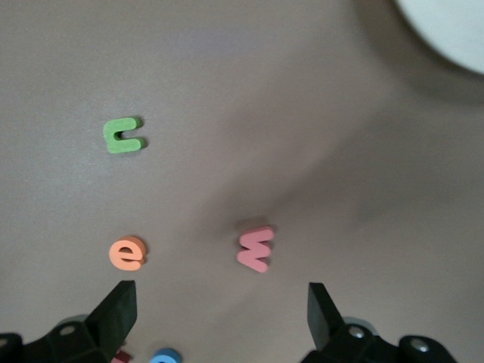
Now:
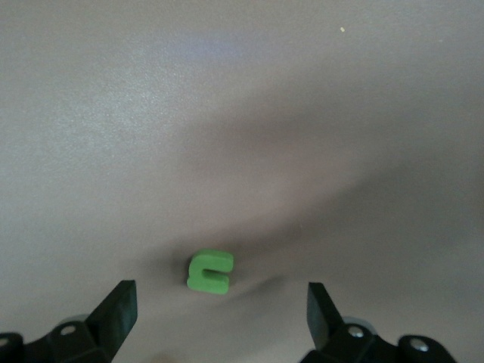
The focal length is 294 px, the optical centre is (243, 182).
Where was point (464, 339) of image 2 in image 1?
[360, 130]
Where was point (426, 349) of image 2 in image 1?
on the gripper
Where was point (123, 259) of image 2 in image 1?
[59, 154]
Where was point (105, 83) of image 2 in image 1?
out of view
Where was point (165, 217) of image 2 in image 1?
[75, 106]
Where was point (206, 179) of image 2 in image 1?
[92, 62]
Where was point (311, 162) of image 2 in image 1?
[166, 17]
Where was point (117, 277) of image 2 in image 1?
[60, 171]
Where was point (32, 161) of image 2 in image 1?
out of view
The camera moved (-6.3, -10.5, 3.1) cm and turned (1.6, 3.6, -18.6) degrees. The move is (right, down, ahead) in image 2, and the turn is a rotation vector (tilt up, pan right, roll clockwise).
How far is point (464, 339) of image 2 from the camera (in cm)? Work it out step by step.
In image 1: (360, 130)
Lens distortion: small
With the camera's turn undone = (360, 130) rotated by (-1.6, -3.6, 18.6) degrees = (348, 175)
Disparity in y = 175 - 339 = -164 px
Pixels from centre = 175 - 182 = -7 px
Depth = (focal length * move down - pixels from centre * move ahead) / disparity = (294 * (-10.5) - (-7) * 3.1) / (-164) = (-3087 - (-21.7)) / (-164) = -3065.3 / (-164) = 18.7 cm
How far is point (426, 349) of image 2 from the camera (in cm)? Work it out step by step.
In image 1: it moves with the camera, so can't triangulate
Depth ≈ 9.3 cm
